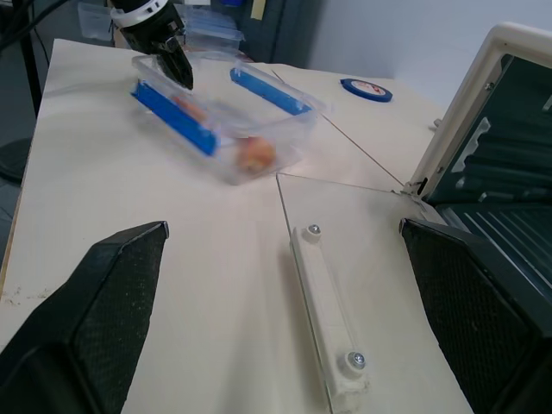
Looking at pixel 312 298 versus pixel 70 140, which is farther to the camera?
pixel 70 140

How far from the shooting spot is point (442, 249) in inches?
3.16

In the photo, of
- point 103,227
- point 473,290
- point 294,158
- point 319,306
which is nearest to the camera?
point 473,290

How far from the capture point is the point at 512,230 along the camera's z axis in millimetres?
318

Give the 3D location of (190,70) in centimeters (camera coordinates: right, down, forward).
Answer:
(-9.6, -15.8, 40.0)

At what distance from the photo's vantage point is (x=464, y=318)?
2.80 inches

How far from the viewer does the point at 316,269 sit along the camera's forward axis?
0.770 feet

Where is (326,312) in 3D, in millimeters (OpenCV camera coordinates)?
(33, 65, 206)

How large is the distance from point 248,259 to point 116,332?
19.8 centimetres

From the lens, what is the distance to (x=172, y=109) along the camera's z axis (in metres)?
0.36

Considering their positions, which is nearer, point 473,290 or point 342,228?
point 473,290

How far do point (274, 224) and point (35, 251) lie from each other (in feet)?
0.59

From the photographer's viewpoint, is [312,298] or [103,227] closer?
[312,298]

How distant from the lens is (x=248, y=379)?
0.617 feet

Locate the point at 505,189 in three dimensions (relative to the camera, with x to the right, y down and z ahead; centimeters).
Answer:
(23.9, -1.6, 34.5)

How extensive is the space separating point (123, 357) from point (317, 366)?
159mm

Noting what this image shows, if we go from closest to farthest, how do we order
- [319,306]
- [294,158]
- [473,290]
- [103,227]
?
1. [473,290]
2. [319,306]
3. [103,227]
4. [294,158]

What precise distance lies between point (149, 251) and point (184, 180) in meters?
0.25

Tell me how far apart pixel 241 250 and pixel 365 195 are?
174mm

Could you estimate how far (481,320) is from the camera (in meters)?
0.07

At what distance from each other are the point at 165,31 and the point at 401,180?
12.74 inches

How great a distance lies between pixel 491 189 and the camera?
13.46 inches

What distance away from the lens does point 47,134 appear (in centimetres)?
34.4
